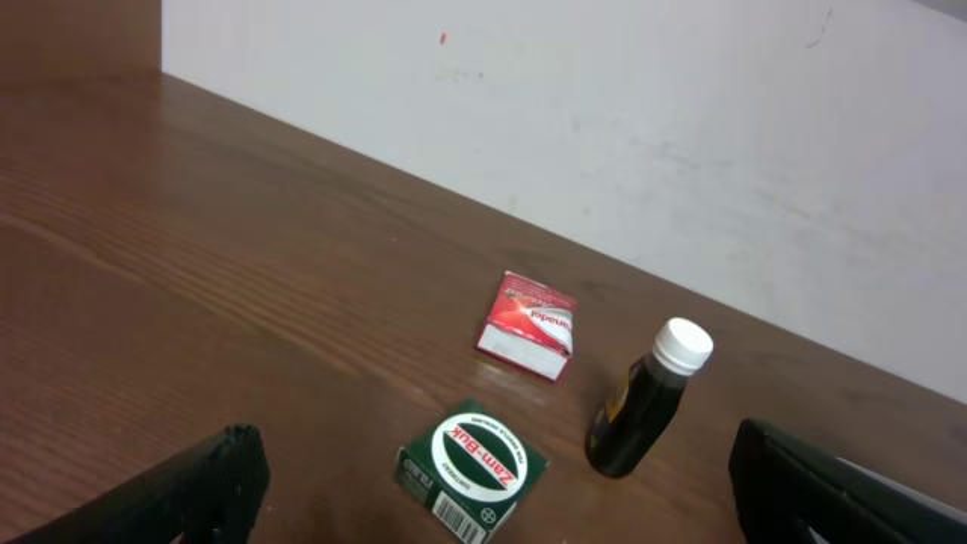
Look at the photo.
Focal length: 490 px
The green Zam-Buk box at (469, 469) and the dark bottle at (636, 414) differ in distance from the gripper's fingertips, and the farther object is the dark bottle.
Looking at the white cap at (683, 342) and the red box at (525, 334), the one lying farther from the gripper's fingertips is the red box.
